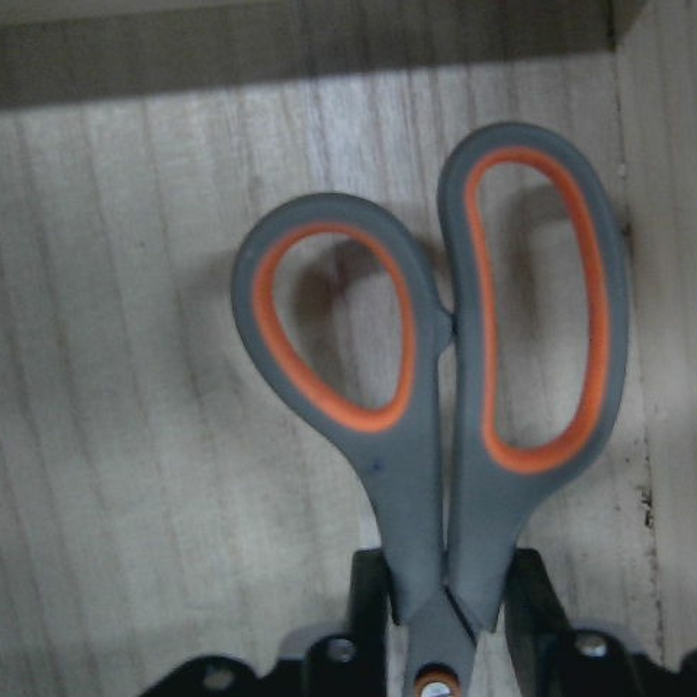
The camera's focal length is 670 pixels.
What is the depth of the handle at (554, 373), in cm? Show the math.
Real span ≈ 3.4 cm
Edges: (458, 376), (623, 371)
Apparent span = √((623 - 458)² + (376 - 371)²) = 165 px
Depth = focal length × real span / apparent span = 670 × 3.4 / 165 = 13.8 cm
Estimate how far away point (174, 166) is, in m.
0.149
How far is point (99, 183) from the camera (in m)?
0.147
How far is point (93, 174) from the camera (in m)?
0.147
